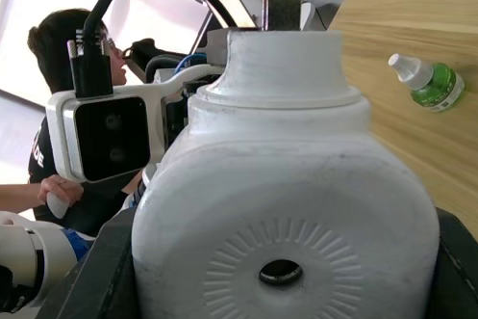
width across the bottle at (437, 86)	4 centimeters
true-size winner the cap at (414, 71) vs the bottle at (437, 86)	the bottle
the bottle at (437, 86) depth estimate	37 centimeters
